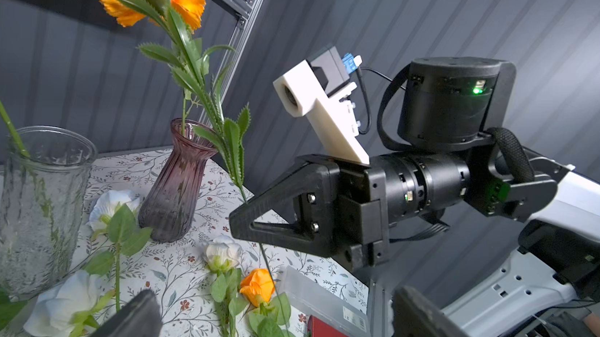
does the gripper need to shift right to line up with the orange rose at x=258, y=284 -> No
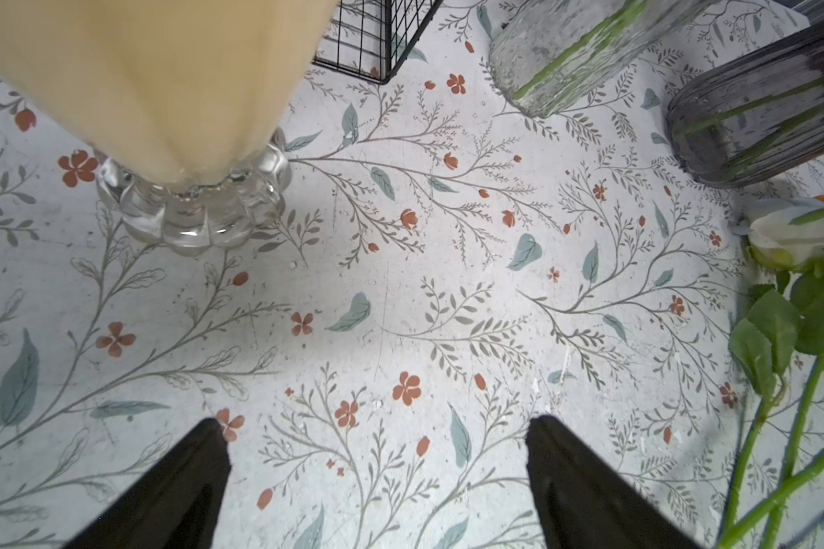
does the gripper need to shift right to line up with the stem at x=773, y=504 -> Yes
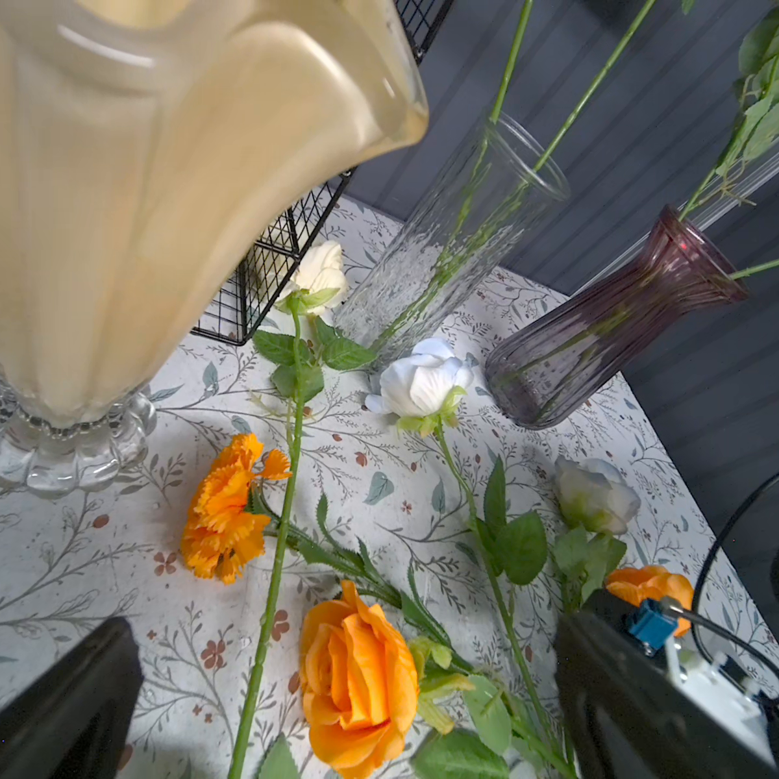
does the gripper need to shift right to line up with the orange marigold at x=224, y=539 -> No
